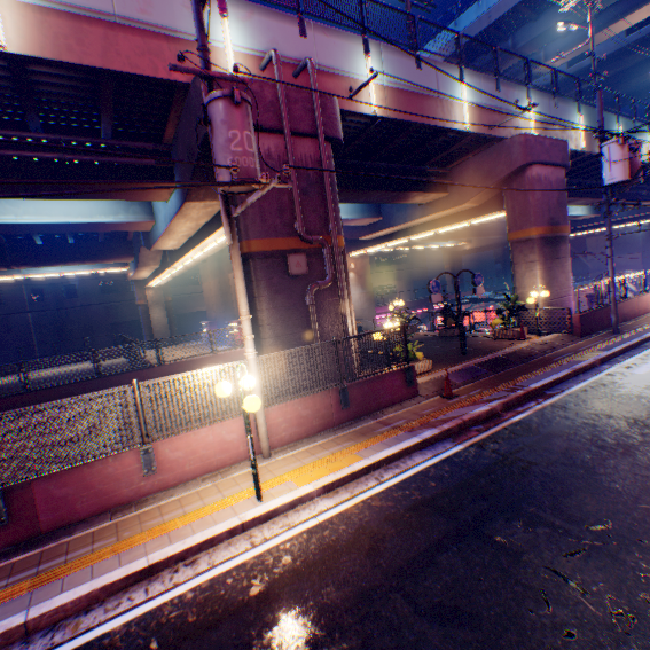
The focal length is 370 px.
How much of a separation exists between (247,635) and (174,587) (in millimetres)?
1451

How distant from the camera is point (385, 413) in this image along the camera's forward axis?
9.89 m

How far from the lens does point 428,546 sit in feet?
16.7

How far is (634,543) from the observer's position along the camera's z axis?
4658mm

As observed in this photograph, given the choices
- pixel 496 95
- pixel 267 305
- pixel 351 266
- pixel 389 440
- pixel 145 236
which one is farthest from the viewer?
pixel 351 266

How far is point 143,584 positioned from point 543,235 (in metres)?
19.3

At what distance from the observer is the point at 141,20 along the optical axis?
8.93m

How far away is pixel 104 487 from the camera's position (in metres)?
6.73

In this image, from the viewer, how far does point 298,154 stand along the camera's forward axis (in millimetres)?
10402

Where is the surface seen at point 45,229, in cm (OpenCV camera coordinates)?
(-1229, -419, 1607)

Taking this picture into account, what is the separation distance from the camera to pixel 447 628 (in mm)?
3879

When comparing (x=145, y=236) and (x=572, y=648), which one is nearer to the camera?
(x=572, y=648)

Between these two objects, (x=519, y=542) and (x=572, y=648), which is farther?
(x=519, y=542)

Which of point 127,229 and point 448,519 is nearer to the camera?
point 448,519

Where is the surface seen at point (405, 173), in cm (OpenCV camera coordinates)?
(400, -755, 1825)

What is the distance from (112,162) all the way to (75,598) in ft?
37.2

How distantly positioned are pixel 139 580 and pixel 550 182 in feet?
68.7

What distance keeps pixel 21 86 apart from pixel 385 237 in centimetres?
2135

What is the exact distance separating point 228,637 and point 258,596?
574mm

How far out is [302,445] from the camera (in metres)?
8.54

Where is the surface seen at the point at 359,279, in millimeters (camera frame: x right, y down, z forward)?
(3099, -4161, 33077)

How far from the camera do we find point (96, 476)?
6664 millimetres

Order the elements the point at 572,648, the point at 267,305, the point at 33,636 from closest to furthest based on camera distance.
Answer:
the point at 572,648 < the point at 33,636 < the point at 267,305
